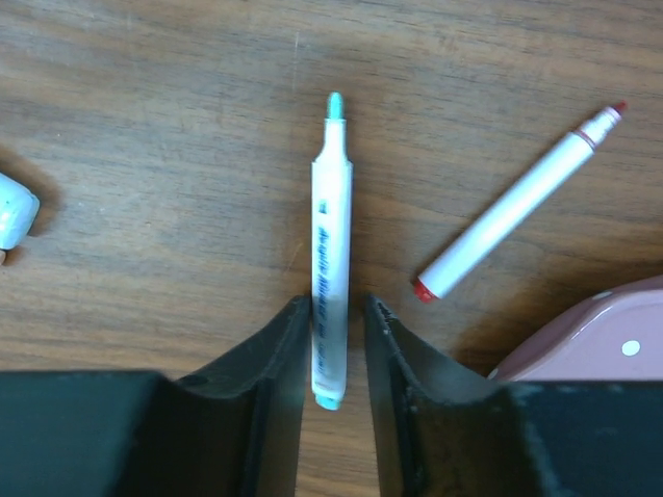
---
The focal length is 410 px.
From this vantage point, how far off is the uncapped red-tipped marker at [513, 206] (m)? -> I'd estimate 0.136 m.
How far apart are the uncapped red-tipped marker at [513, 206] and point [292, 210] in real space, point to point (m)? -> Close to 0.075 m.
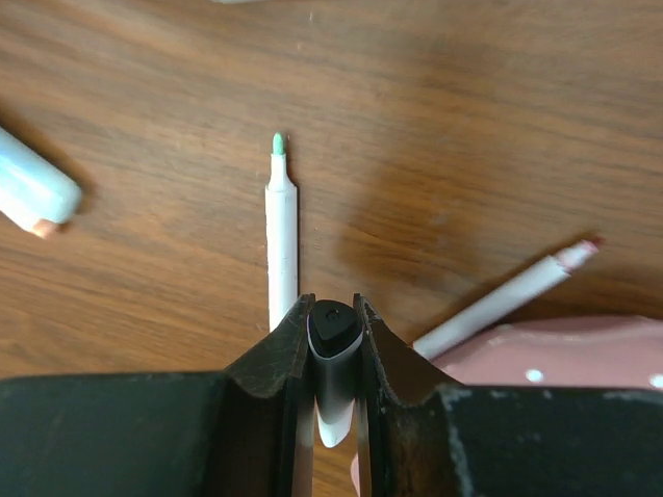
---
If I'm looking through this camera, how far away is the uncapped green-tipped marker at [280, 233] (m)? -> Roughly 0.167 m.
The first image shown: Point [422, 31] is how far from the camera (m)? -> It's 0.122 m away.
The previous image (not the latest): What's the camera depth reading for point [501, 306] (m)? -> 0.150 m from the camera.
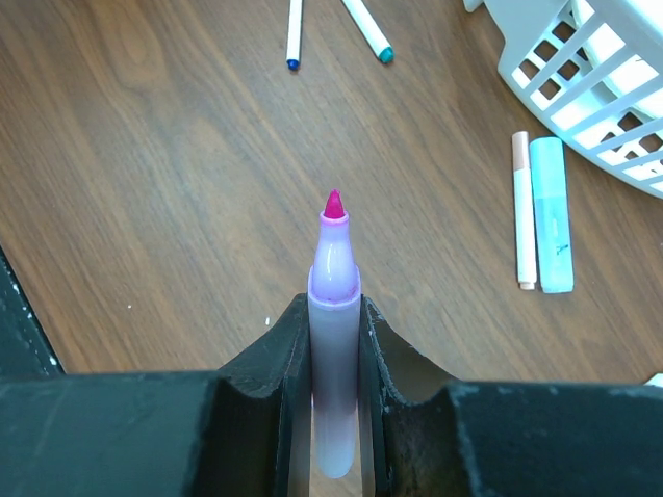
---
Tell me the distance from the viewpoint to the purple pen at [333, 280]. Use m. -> Roughly 0.107 m from the viewpoint.
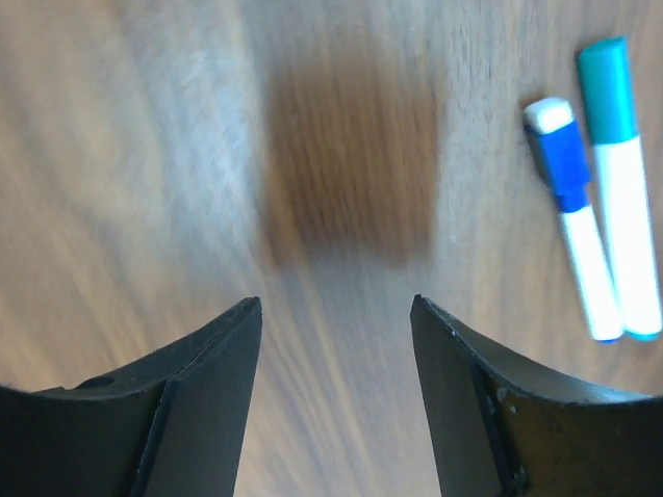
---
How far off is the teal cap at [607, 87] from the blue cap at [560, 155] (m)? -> Best guess: 0.023 m.
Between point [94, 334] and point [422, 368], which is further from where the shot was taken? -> That's point [94, 334].
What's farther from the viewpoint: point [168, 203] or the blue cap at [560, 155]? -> Farther: point [168, 203]
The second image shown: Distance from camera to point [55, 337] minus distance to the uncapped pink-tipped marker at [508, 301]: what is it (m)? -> My estimate is 0.085 m.
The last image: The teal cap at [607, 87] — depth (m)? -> 0.123 m.
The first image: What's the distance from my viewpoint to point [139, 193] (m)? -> The camera is 0.141 m from point [139, 193].
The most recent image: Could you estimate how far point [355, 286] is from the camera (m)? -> I'd estimate 0.171 m.
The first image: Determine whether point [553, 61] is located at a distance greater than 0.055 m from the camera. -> yes
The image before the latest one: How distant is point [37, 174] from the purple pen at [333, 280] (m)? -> Approximately 0.342 m.
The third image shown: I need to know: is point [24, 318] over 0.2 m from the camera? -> yes
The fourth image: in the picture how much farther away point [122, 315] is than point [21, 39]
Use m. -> Just about 0.052 m.
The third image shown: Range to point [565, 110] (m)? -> The camera is 0.303 m from point [565, 110].
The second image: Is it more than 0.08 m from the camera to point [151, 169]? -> yes
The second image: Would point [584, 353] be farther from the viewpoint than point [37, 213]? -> no
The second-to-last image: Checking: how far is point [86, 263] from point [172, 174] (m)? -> Estimated: 0.100 m.
